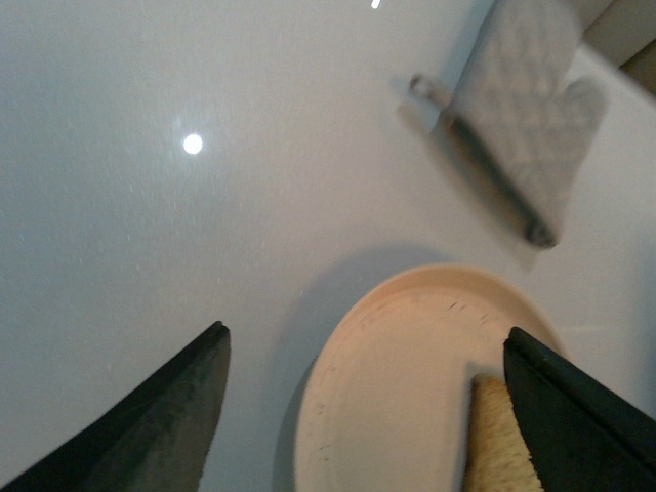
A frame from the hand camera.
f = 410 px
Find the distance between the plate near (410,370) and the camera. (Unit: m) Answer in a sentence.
The estimated depth of the plate near (410,370) from the camera is 0.27 m.

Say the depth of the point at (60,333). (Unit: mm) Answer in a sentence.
From the viewpoint of this photo, the point at (60,333) is 202 mm away.

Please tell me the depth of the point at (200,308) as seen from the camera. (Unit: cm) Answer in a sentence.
Seen from the camera, the point at (200,308) lies at a depth of 23 cm.

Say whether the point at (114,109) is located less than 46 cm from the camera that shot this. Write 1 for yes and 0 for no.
1

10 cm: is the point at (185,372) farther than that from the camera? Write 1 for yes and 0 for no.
0

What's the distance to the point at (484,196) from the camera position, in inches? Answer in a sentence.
Relative to the camera, the point at (484,196) sits at a depth of 14 in.

